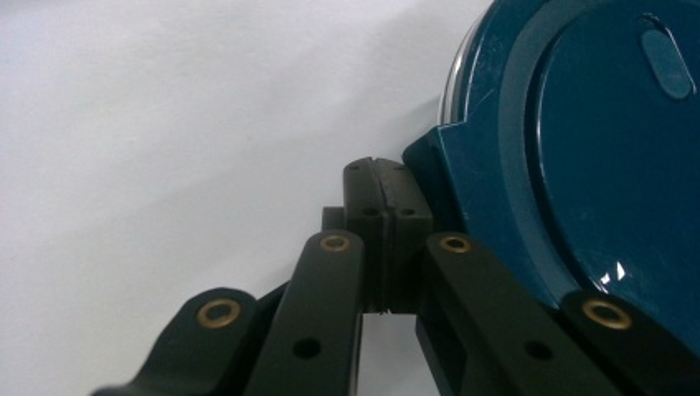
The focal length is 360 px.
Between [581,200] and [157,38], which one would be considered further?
[157,38]

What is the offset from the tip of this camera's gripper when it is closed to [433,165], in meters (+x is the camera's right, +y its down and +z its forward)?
(0.018, -0.004, -0.010)

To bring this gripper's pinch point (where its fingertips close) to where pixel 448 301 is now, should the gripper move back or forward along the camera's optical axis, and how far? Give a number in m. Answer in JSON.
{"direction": "back", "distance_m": 0.041}

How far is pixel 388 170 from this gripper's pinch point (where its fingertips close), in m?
0.01

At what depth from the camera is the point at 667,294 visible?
9.9cm

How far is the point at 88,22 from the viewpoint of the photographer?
14.3 cm

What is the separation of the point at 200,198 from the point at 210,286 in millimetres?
33

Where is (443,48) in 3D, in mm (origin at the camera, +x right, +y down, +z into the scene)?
(45, -73, 175)

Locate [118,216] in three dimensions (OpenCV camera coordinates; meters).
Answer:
(-0.084, 0.007, 0.129)

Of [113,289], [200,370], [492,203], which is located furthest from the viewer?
[113,289]

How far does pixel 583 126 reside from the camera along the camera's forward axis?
0.335 ft

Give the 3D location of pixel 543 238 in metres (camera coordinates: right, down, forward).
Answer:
(0.052, 0.011, 0.096)

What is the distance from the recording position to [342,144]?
0.15 metres

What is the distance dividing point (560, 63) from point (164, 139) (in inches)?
5.46

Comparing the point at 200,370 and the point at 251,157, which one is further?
the point at 251,157

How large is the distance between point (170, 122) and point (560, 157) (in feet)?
0.45

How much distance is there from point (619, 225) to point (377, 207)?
70mm

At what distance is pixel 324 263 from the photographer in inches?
2.86

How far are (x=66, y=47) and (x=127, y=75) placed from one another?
2.5cm

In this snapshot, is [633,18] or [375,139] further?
[375,139]

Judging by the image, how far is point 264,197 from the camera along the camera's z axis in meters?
0.14

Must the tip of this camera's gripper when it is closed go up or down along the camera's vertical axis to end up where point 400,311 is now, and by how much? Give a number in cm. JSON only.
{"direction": "down", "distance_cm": 3.2}

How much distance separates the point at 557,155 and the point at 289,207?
94 mm

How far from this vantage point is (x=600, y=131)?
0.338 ft

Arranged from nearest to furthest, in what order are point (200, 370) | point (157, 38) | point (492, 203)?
point (200, 370)
point (492, 203)
point (157, 38)

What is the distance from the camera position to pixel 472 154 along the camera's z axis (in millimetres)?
94

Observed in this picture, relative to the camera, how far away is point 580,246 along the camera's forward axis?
0.317 feet
